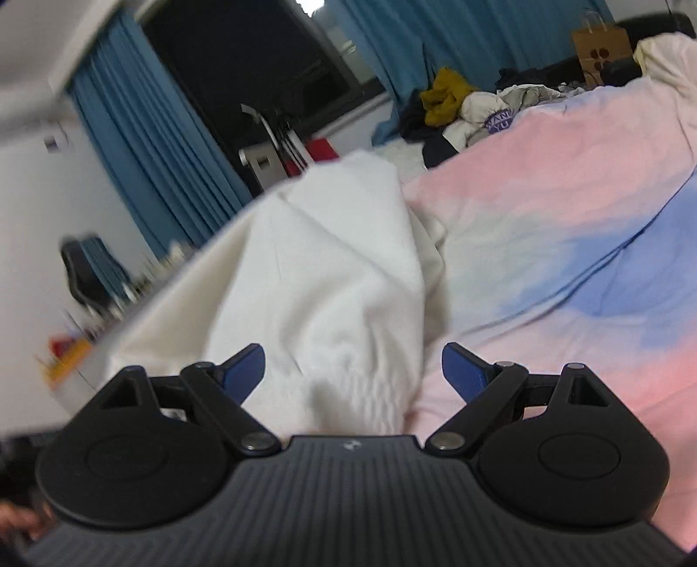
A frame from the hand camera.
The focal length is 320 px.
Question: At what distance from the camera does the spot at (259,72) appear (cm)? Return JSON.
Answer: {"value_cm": 153.4}

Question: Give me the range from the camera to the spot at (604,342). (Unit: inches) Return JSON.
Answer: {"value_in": 6.6}

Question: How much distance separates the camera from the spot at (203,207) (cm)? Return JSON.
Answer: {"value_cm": 180.3}

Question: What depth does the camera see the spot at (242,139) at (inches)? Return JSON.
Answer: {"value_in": 67.9}

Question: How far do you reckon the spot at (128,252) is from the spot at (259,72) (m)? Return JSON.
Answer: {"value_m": 1.395}

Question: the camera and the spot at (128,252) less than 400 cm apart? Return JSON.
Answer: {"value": true}

